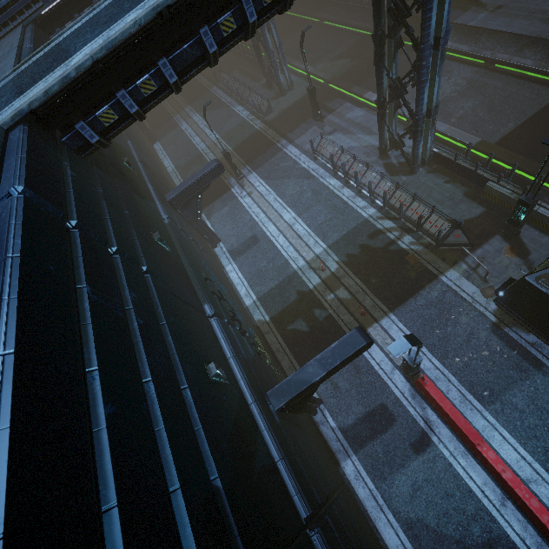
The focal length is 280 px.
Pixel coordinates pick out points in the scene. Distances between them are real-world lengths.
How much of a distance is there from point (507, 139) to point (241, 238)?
1701 cm

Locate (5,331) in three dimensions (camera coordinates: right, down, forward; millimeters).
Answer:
(-2745, 581, 2829)

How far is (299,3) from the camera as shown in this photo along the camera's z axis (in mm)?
34010

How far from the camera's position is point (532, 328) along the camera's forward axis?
31.4ft

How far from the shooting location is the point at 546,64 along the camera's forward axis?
16.9 metres

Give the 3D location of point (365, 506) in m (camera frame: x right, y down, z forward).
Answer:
(3.37, 8.61, 10.32)

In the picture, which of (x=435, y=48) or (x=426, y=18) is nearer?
(x=426, y=18)

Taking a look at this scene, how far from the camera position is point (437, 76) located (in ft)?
39.4

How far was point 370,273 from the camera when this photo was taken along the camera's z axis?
14.4 meters

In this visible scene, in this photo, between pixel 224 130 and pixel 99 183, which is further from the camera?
pixel 224 130

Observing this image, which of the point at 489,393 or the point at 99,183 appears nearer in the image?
the point at 99,183

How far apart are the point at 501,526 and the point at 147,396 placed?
12.1 metres

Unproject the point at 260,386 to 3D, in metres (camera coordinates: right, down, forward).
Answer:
(-0.45, 3.50, 8.73)

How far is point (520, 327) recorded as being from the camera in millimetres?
11140

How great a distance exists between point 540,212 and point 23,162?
17.6 meters

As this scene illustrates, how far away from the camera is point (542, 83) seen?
1719 cm

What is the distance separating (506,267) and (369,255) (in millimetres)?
5809

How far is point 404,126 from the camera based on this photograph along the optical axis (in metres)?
19.5

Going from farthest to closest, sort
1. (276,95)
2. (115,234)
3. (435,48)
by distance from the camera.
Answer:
(276,95) → (435,48) → (115,234)

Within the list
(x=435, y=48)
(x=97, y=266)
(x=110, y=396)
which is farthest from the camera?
(x=435, y=48)

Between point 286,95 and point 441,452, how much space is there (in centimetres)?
2726

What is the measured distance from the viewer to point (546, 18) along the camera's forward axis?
18.1 meters

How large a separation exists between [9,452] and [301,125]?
24.2m
